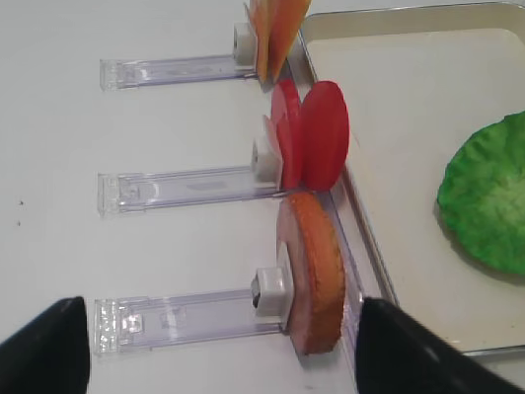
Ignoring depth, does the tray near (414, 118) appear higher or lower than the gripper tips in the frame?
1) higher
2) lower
1)
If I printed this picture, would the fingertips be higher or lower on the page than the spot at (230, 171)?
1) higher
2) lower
2)
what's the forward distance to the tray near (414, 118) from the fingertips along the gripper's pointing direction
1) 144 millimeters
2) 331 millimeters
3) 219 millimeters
2)
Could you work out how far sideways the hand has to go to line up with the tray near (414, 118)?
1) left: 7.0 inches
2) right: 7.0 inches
2)
